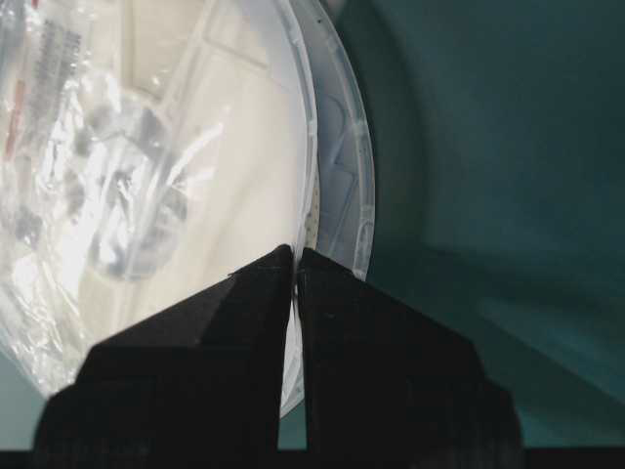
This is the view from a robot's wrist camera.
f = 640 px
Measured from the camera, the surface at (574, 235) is 14 cm away.
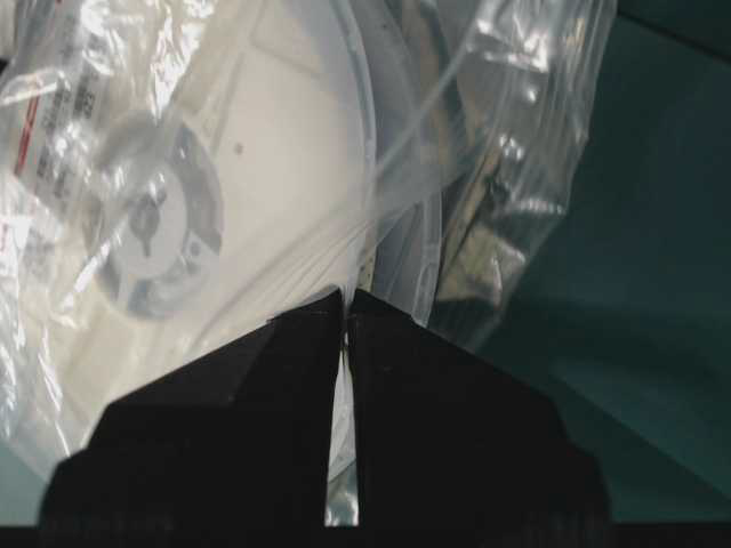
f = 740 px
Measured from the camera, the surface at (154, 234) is 20 cm away.
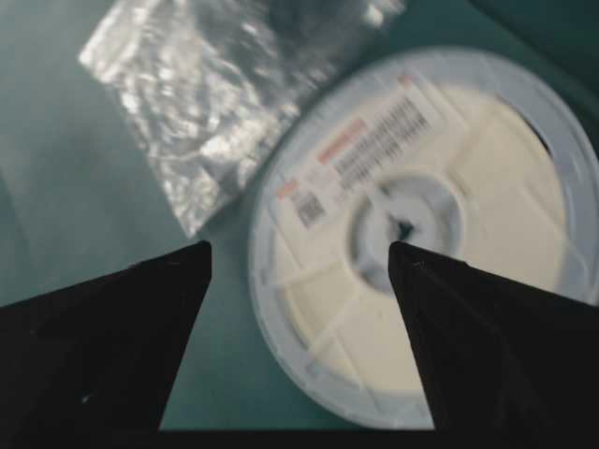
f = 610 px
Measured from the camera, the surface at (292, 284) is 32 cm away.
